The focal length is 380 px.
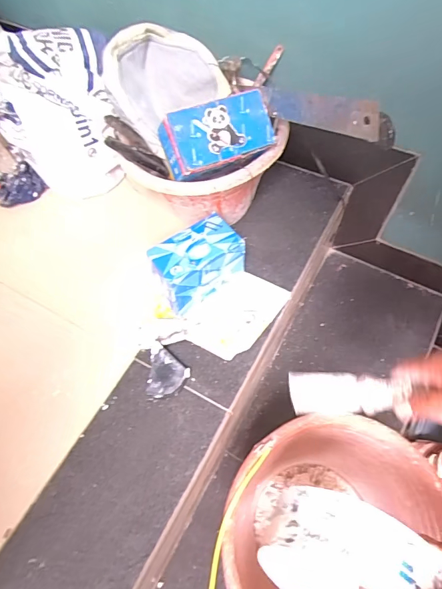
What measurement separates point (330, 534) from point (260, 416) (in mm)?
376

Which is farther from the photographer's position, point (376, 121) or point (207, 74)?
point (207, 74)

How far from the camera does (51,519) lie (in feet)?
1.54

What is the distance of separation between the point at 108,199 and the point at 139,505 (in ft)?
1.61

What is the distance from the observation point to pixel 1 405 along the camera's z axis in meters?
0.55

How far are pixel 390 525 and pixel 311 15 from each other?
25.12 inches

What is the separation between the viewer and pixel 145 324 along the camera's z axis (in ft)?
1.96

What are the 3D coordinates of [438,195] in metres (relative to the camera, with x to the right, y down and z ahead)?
(0.374, -0.170, 0.659)

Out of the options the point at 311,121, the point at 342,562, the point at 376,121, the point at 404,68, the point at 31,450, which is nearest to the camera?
the point at 342,562

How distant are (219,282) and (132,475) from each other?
295mm

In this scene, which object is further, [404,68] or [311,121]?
[404,68]

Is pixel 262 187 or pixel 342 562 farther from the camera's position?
pixel 262 187

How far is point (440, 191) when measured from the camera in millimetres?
653

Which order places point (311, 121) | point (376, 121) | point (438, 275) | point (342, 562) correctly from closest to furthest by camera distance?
point (342, 562), point (376, 121), point (311, 121), point (438, 275)

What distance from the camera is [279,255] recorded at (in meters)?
0.66

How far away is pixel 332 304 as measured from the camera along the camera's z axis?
833 mm

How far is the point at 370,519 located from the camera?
0.35 m

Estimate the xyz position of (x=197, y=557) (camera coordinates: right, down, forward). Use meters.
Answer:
(-0.037, 0.420, 0.615)

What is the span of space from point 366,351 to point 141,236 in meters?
0.50

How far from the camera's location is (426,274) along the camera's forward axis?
0.82m

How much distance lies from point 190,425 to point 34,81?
23.97 inches

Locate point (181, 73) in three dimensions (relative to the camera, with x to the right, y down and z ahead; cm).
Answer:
(-5.8, -32.2, 56.1)

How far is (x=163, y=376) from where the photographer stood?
545 mm
